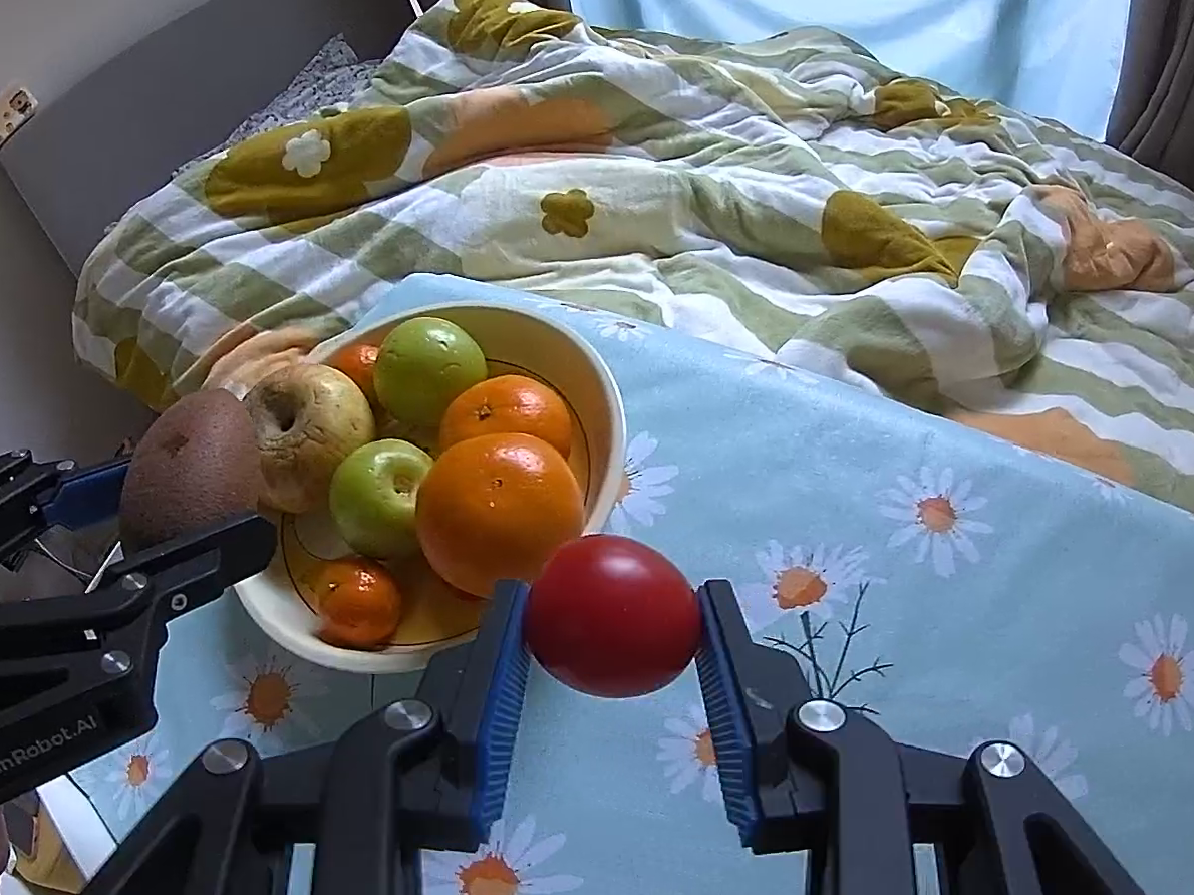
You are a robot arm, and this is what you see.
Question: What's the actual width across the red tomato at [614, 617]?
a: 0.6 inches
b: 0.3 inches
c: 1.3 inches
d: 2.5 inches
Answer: c

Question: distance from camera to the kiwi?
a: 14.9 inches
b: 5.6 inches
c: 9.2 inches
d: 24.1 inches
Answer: b

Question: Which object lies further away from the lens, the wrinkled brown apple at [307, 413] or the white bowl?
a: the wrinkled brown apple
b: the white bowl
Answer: b

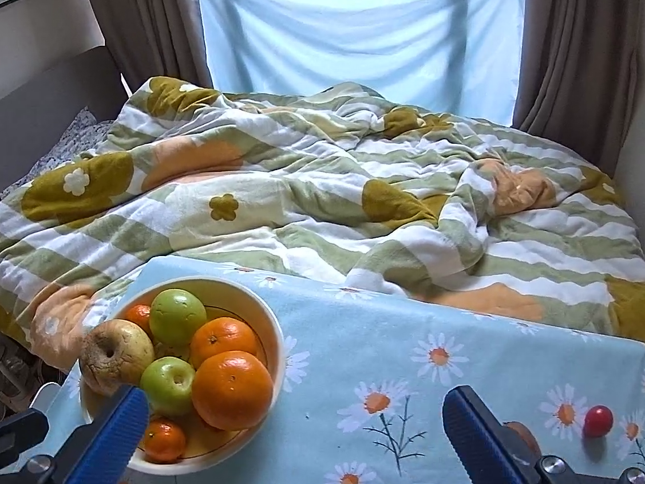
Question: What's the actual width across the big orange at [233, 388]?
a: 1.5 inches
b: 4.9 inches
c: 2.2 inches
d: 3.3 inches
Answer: c

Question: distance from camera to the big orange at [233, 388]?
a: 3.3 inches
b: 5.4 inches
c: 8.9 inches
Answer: c

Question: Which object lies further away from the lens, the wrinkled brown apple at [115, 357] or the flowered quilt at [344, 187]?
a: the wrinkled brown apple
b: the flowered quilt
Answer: b

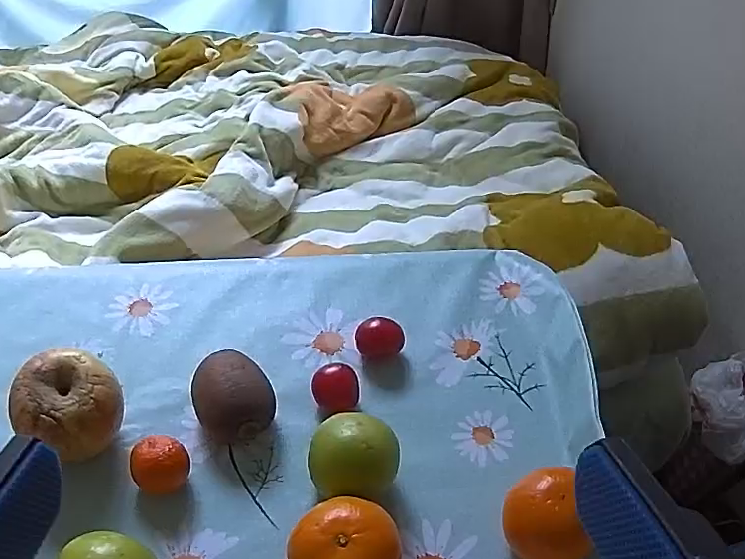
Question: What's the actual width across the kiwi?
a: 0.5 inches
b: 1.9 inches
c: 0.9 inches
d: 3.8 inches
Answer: b

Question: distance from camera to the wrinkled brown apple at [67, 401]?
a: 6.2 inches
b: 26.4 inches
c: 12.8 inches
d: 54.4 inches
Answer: c

